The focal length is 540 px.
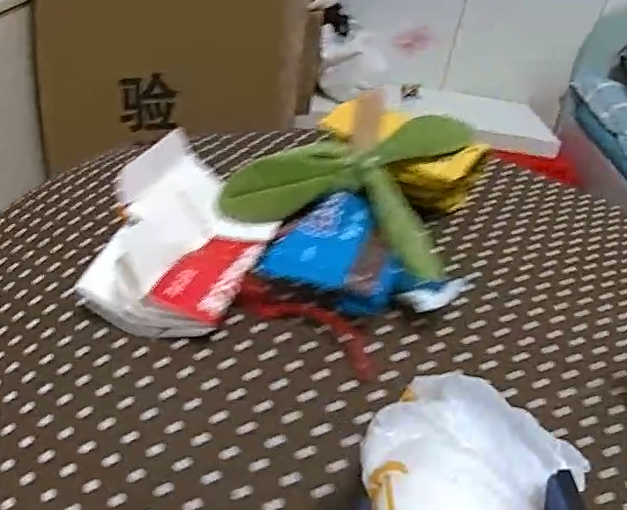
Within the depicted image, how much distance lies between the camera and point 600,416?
193 mm

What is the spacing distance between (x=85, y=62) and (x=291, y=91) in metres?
0.378

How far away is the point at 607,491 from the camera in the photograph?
0.164 m

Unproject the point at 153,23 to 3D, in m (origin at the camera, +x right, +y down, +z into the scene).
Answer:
(-0.274, -0.370, 0.789)

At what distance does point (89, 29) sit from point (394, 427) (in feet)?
2.914

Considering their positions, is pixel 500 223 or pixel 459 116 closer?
pixel 500 223

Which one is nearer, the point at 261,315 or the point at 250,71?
the point at 261,315

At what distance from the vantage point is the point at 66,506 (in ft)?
0.518

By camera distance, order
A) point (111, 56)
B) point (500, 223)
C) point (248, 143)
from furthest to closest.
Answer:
point (111, 56) → point (248, 143) → point (500, 223)

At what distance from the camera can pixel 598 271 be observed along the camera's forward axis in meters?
0.280

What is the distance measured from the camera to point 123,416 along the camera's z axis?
0.621 ft

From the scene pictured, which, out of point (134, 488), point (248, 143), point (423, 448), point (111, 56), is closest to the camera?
point (423, 448)

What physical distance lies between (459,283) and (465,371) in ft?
0.131

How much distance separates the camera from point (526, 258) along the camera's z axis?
285mm

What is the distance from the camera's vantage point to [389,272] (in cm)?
23.3

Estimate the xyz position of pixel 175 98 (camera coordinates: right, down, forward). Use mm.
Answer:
(-240, -263, 867)

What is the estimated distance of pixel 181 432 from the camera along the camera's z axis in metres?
0.185

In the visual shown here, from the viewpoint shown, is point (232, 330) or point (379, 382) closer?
point (379, 382)

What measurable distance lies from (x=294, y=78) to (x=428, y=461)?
948mm

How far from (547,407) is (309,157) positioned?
0.572ft

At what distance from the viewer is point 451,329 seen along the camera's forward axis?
9.23 inches

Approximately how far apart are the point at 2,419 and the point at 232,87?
751mm

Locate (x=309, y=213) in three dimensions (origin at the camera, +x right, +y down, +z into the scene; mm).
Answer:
(-3, -22, 287)
